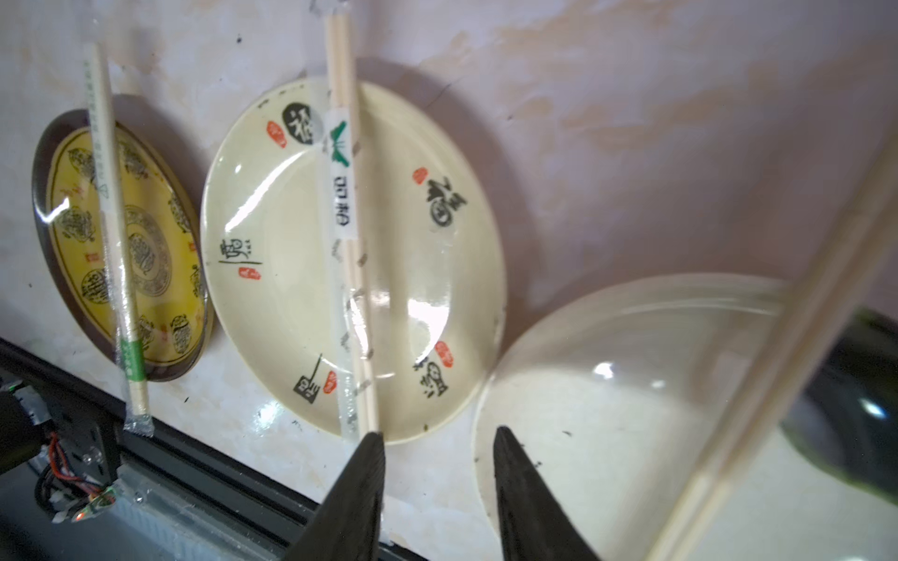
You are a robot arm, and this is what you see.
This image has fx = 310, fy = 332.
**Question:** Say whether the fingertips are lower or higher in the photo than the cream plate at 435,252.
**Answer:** lower

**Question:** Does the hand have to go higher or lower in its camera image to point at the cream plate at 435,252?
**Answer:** up

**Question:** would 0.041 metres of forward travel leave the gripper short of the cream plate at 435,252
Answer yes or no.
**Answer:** yes

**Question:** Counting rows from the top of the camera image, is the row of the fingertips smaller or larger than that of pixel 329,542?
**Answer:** smaller

